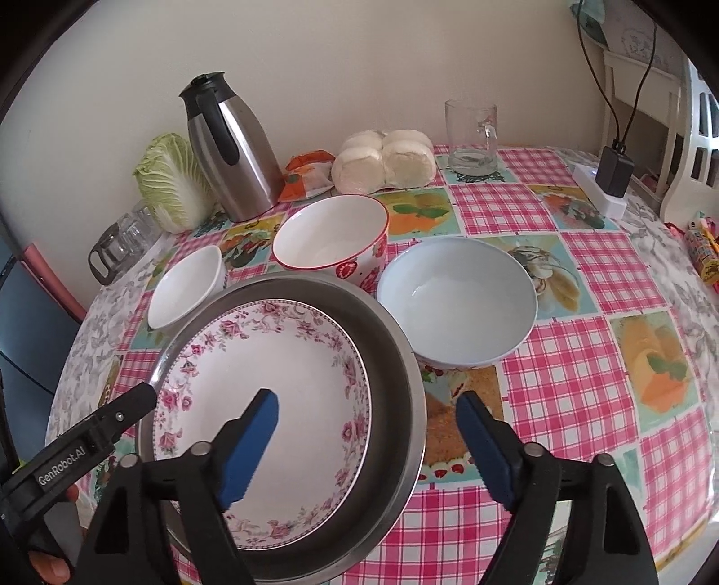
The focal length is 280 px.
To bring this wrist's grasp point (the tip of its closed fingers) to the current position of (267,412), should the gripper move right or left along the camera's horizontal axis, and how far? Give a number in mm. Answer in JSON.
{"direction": "left", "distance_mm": 38}

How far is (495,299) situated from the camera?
195 millimetres

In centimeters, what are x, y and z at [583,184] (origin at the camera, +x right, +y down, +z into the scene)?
(34.7, -21.0, 29.5)

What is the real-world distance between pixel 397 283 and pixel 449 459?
134mm

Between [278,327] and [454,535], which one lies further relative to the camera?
[278,327]

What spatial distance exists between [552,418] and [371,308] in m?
0.159

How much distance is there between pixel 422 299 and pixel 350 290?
0.198 feet

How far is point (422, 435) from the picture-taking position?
0.415 ft

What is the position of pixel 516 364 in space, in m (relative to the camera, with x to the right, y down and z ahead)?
(0.121, 0.037, 0.194)

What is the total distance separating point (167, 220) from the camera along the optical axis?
1.355 ft

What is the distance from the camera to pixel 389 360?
0.516ft

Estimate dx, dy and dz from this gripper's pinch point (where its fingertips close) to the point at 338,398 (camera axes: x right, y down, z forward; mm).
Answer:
(-18, 16, 43)

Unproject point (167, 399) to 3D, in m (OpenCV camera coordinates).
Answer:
(-0.162, 0.068, 0.179)

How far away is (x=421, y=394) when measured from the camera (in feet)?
0.456

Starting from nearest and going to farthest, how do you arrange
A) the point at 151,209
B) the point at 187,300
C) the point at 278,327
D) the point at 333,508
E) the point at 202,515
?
the point at 202,515 < the point at 333,508 < the point at 278,327 < the point at 187,300 < the point at 151,209

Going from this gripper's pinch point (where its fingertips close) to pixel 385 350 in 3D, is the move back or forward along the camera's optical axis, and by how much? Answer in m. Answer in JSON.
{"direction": "forward", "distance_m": 0.032}

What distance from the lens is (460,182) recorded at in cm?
35.6

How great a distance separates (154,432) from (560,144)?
2.685 feet

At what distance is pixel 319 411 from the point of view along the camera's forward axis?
0.571 ft

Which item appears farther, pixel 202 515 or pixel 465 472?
pixel 465 472

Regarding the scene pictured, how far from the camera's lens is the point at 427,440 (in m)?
0.178

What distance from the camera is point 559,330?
0.199 metres

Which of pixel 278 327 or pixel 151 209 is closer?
pixel 278 327

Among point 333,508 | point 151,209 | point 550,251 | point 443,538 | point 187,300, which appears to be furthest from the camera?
point 151,209

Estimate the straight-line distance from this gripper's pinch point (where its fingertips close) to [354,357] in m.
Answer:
0.037

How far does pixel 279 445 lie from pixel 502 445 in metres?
0.149

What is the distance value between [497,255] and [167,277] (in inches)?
14.18
